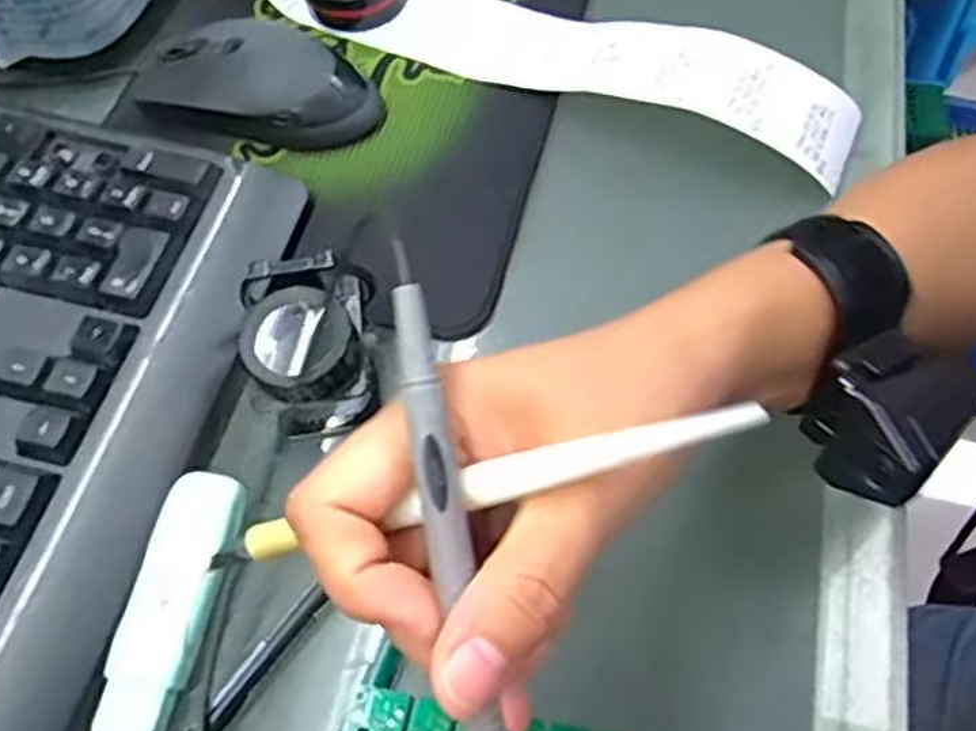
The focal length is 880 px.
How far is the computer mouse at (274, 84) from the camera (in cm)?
40.9
